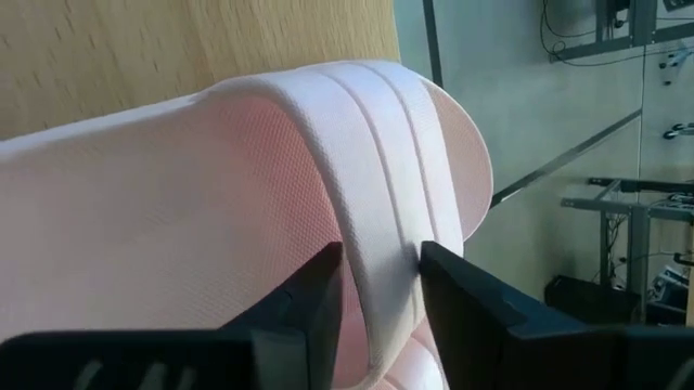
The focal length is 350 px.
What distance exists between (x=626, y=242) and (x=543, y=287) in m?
0.742

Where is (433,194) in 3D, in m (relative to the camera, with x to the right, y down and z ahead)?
(0.025, -0.001, 0.114)

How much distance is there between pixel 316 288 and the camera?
7.3cm

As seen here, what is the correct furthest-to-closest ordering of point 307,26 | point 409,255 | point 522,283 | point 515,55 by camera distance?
point 522,283 → point 515,55 → point 307,26 → point 409,255

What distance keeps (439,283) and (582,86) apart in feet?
10.332

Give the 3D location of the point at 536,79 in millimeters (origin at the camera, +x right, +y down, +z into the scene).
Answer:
(1128, -733, 2188)

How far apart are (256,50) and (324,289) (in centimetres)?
23.9

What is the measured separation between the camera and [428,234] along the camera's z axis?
111 millimetres

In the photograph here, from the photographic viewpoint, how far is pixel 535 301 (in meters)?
0.069

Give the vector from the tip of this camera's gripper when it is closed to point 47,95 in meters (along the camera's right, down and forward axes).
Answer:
(-0.189, -0.077, 0.092)

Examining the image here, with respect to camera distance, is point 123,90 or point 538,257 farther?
point 538,257

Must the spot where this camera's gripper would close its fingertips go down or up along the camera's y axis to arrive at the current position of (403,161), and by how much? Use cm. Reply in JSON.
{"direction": "up", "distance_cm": 2.9}

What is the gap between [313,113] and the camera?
0.296 feet

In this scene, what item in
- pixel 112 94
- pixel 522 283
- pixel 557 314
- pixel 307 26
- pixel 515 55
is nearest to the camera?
pixel 557 314

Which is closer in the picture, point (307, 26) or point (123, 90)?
point (123, 90)

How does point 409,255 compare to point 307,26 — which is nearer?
point 409,255

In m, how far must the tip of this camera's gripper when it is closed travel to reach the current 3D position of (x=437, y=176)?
0.031

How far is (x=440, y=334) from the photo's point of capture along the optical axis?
0.088 meters

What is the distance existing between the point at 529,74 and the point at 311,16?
2.252 metres

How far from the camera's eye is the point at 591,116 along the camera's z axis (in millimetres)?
2766

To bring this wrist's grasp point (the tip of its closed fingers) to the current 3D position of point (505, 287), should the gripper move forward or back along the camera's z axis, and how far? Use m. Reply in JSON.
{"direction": "back", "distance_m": 0.033}

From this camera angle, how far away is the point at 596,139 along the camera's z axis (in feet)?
9.400

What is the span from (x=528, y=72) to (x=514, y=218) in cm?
89.7

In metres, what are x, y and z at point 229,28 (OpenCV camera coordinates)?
(-0.091, -0.121, 0.251)

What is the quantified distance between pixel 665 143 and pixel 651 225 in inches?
71.52

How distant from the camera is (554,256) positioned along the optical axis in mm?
2578

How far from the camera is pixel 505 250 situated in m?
2.158
